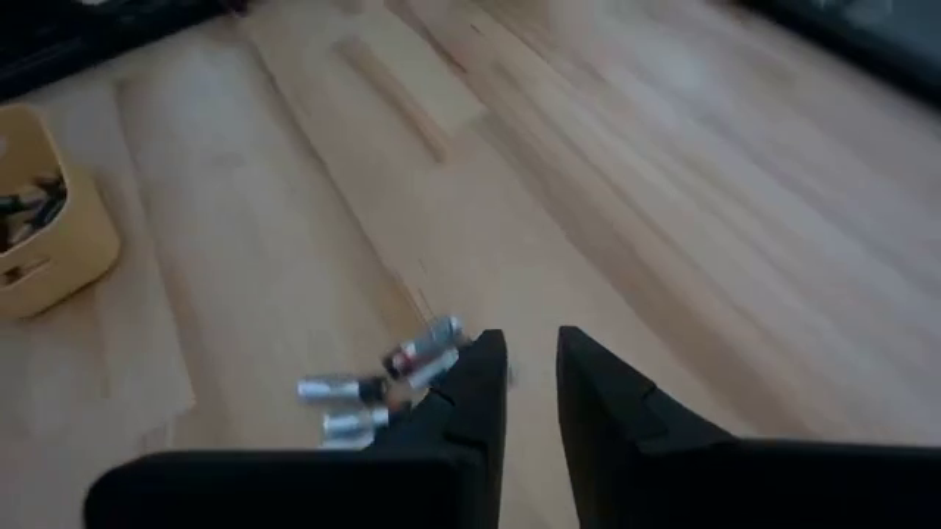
What two moves in the plane perpendicular to the gripper's axis would put the TCP in line with the battery at x=416, y=351? Give it in millimeters.
Answer:
left 44, down 88
Approach-axis distance from fingertips to the battery at x=416, y=351, please. Give it in millimeters. Leave out the unit.
Answer:
148
